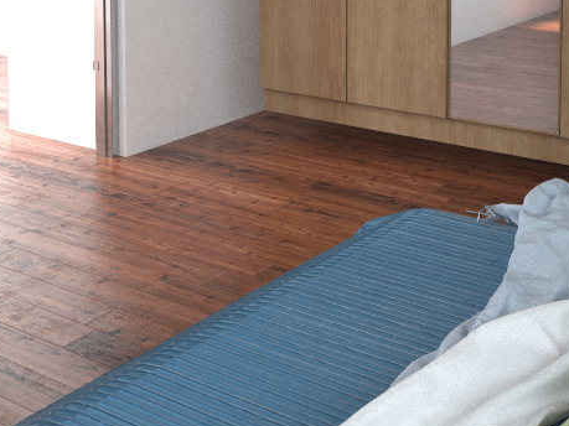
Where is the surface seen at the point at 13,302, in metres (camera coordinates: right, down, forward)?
(-0.77, 0.26, 3.19)

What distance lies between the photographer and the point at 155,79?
4.62 meters

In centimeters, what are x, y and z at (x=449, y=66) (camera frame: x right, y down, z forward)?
(64, -56, 429)

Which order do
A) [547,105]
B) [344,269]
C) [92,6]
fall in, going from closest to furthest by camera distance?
[344,269], [547,105], [92,6]

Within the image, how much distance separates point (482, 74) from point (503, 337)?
7.15ft

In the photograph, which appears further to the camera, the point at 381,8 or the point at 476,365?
the point at 381,8

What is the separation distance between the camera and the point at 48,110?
15.6 ft

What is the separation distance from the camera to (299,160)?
15.0 feet

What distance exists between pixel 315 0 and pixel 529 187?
111 cm

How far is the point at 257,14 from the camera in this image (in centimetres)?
515

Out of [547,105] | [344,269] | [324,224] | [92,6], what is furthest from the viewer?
[92,6]

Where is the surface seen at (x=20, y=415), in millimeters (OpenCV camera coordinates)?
(-608, 456, 2626)

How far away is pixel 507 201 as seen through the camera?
4.15 metres

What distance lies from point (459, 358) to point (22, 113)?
321 centimetres

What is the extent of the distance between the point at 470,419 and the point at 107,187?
2.46m

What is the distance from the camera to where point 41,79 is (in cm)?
475

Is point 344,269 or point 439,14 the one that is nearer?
point 344,269

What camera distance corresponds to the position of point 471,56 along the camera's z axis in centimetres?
423

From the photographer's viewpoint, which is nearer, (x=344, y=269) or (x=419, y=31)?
(x=344, y=269)

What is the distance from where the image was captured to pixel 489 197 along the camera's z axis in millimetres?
4180

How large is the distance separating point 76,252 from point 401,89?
1.55 m

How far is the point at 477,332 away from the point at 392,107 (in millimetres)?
2367

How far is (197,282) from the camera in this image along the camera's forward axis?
11.0 feet
